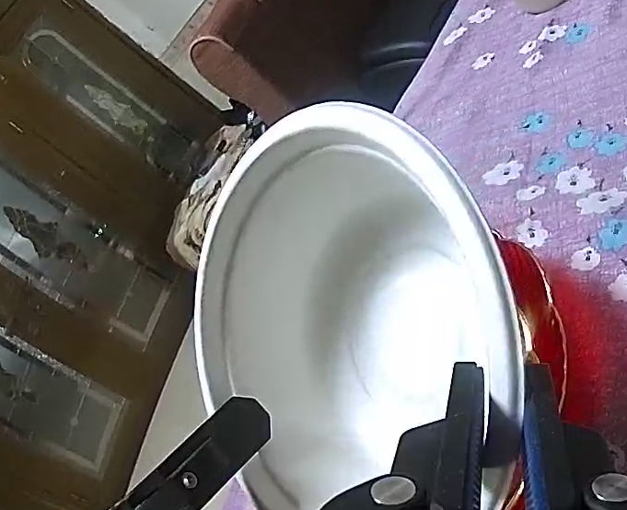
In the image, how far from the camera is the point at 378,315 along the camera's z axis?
7.39 inches

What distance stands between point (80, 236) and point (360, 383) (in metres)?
3.13

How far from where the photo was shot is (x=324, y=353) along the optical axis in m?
0.20

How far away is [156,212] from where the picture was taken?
329.6 centimetres

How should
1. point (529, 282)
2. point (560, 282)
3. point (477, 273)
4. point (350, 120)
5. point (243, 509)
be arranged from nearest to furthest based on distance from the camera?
point (477, 273), point (350, 120), point (529, 282), point (560, 282), point (243, 509)

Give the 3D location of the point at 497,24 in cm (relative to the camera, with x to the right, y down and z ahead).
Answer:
(16.3, -21.8, 48.0)

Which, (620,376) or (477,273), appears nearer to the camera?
(477,273)

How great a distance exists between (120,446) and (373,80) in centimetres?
248.5

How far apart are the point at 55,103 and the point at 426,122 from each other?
3.07 m

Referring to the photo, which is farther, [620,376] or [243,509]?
[243,509]

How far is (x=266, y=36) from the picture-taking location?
1.37m

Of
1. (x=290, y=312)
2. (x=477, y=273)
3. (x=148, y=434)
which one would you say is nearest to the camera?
(x=477, y=273)

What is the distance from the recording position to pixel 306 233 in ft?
0.63

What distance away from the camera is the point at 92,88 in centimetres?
310.8

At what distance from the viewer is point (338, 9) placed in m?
1.48

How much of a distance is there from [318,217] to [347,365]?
52 mm

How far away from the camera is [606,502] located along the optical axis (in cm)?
6.7

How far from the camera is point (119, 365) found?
3.04 m

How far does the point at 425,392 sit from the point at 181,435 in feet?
8.82

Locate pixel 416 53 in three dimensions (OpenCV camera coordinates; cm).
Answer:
(23.9, -50.0, 133.4)

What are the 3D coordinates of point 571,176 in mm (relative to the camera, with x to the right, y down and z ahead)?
(149, -46, 303)

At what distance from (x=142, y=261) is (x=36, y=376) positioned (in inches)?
35.91
